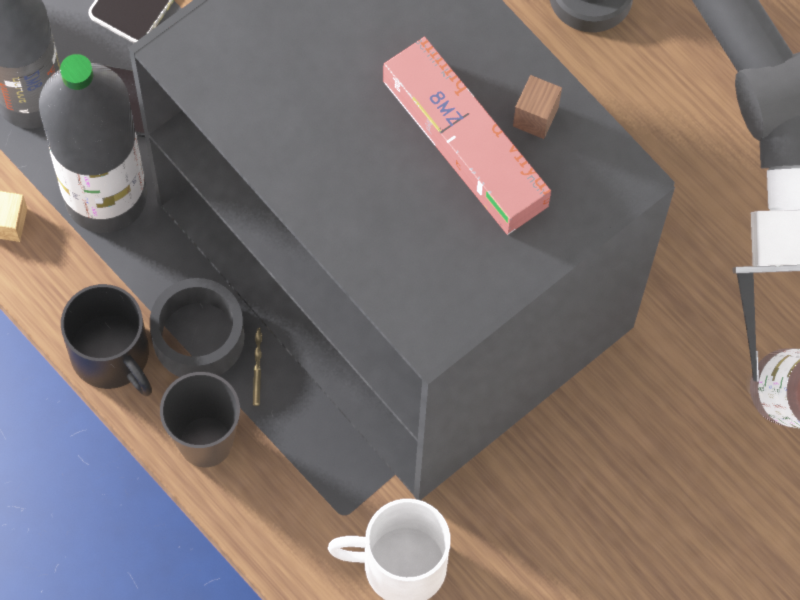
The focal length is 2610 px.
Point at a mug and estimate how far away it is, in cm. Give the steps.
Pixel: (401, 550)
Edge pixels: (370, 582), (434, 508)
Apparent size = √((434 − 370)² + (582 − 508)²) = 98 px
Physical size ≈ 10.0 cm
Depth = focal length × physical size / apparent size = 2610 × 10.0 / 98 = 266.3 cm
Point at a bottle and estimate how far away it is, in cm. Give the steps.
Pixel: (93, 145)
Edge pixels: (51, 151), (135, 135)
Apparent size = √((135 − 51)² + (151 − 135)²) = 86 px
Physical size ≈ 8.5 cm
Depth = focal length × physical size / apparent size = 2610 × 8.5 / 86 = 258.0 cm
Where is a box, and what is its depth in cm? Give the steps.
Pixel: (466, 135)
Edge pixels: (400, 53), (532, 217)
Apparent size = √((532 − 400)² + (217 − 53)²) = 211 px
Physical size ≈ 19.4 cm
Depth = focal length × physical size / apparent size = 2610 × 19.4 / 211 = 240.0 cm
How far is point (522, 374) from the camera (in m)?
2.532
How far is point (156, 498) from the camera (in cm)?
360.4
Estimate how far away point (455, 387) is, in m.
2.381
